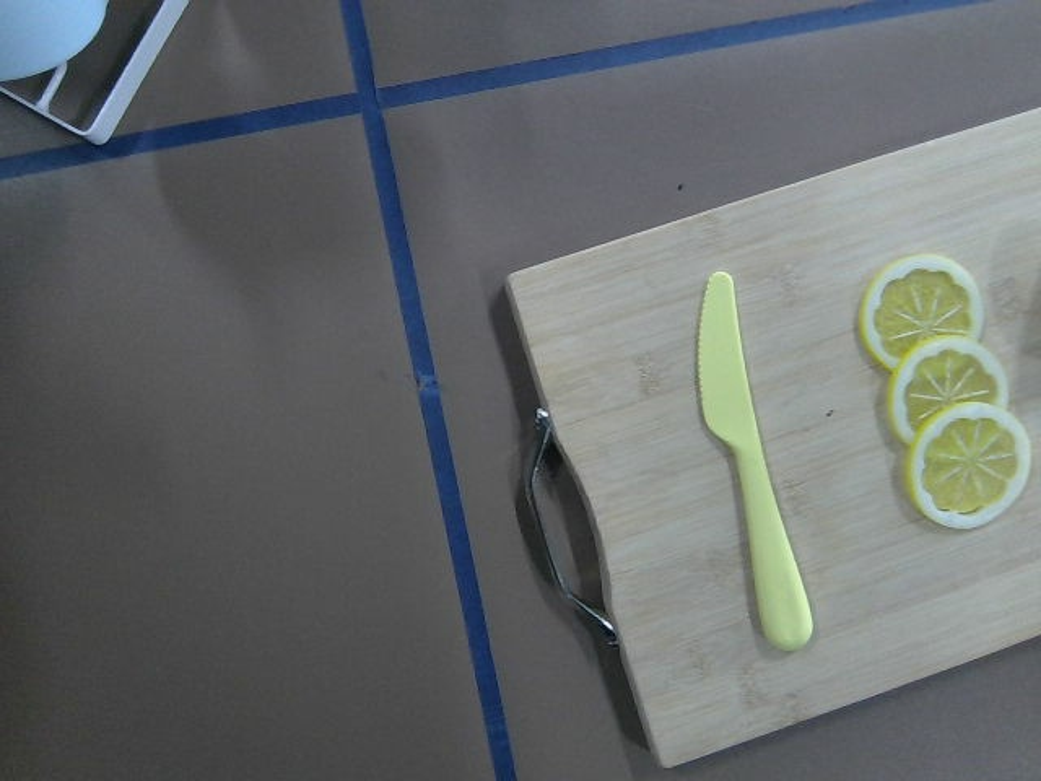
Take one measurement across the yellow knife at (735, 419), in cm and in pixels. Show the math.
Physical size ≈ 16.9 cm
Edge pixels: (705, 291), (789, 649)
Size in pixels = sqrt((789 - 705)^2 + (649 - 291)^2) = 368 px
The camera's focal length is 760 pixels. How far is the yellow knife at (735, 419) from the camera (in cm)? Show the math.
Depth = focal length * physical size / size in pixels = 760 * 16.9 / 368 = 34.9 cm
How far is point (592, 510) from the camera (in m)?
0.347
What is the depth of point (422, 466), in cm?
35.4
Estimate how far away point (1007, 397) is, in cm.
35.5
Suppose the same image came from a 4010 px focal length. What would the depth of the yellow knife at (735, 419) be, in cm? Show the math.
Depth = focal length * physical size / size in pixels = 4010 * 16.9 / 368 = 184.2 cm
